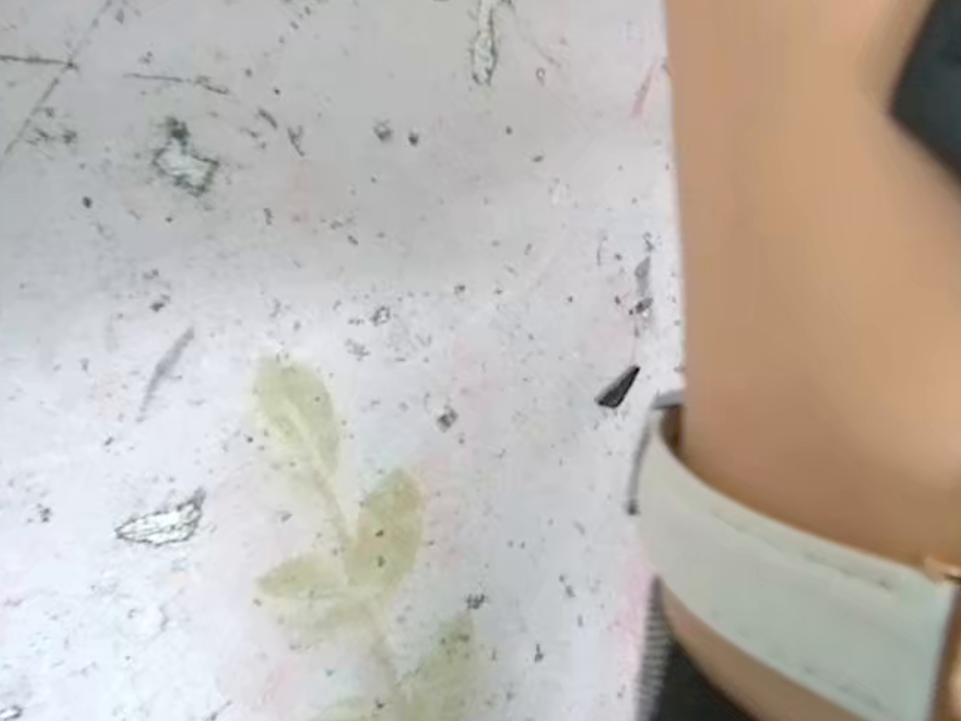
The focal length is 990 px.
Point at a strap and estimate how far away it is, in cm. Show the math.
Pixel: (821, 608)
Opposite edges: (744, 650), (815, 537)
Apparent span = √((815 - 744)² + (650 - 537)²) = 133 px
Actual span ≈ 1.6 cm
Distance = focal length · actual span / apparent span = 990 · 1.6 / 133 = 11.9 cm
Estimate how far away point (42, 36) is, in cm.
17.4
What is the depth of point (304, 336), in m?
0.195
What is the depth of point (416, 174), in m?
0.204
